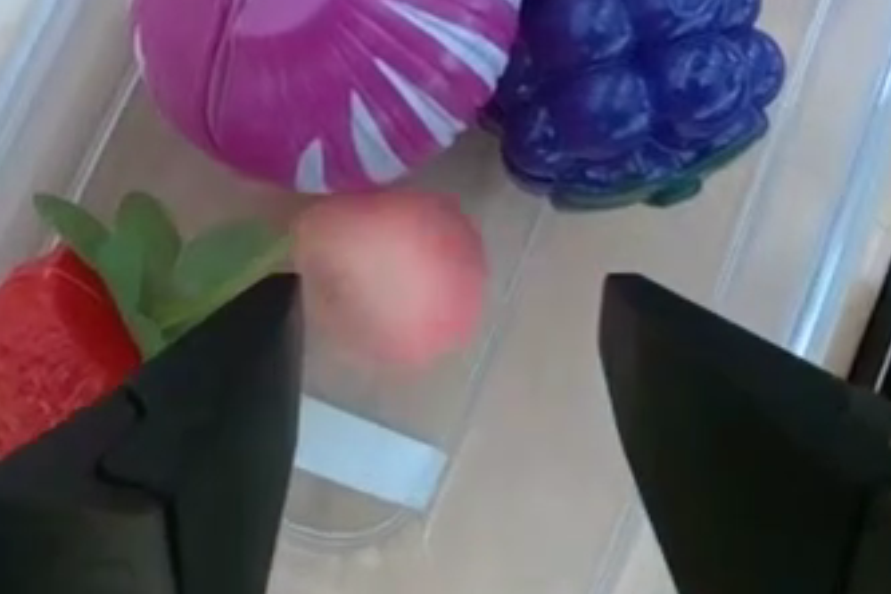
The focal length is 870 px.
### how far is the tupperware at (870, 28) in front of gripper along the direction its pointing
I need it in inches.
4.2 in ahead.

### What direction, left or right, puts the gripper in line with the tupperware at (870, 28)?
I'd say right.

